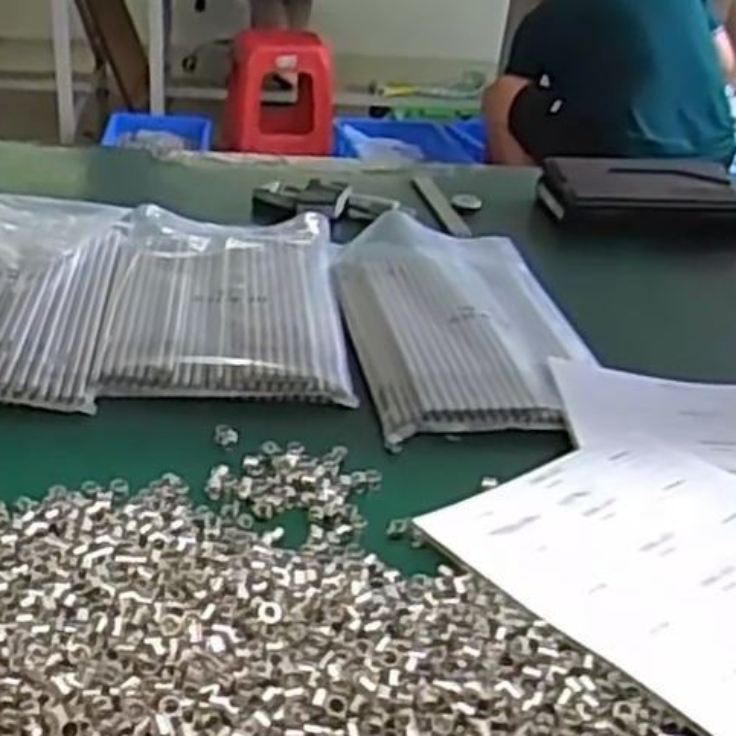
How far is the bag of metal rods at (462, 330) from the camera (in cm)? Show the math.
Endpoints: (351, 343), (584, 343)
Real size: about 18.8 cm
Size in the image = 584 - 351 = 233 px
Focal length: about 1010 px
Distance from the camera = focal length * real size / size in the image = 1010 * 18.8 / 233 = 81.5 cm
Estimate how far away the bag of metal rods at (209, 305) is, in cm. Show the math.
Endpoints: (95, 358), (348, 358)
Real size: about 20.6 cm
Size in the image = 348 - 95 = 253 px
Distance from the camera = focal length * real size / size in the image = 1010 * 20.6 / 253 = 82.2 cm
